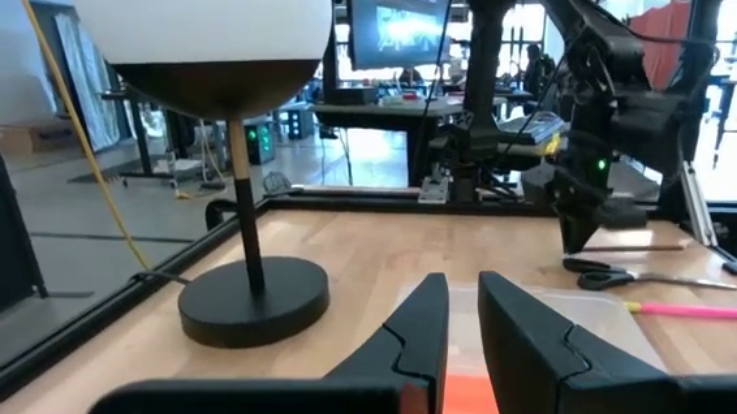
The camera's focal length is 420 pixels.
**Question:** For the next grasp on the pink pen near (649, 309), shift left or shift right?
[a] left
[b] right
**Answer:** b

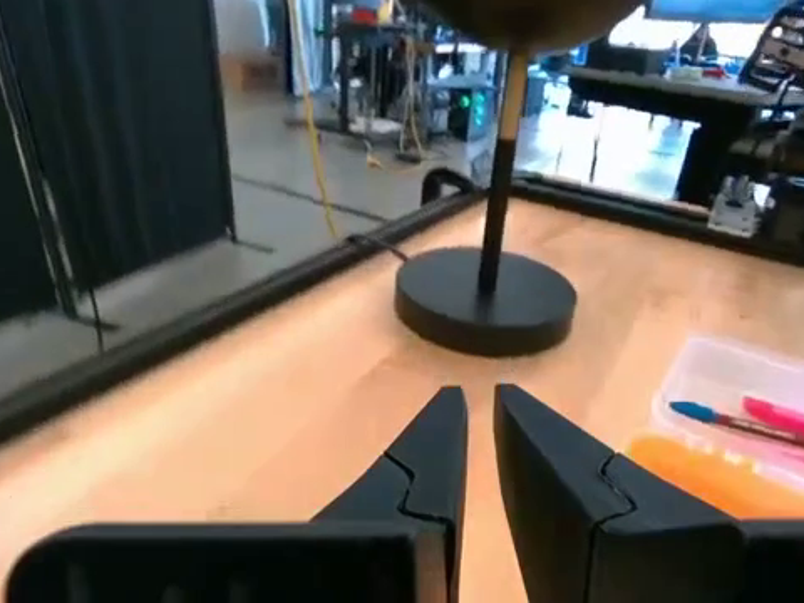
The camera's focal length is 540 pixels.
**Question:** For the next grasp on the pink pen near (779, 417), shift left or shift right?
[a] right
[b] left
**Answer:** a

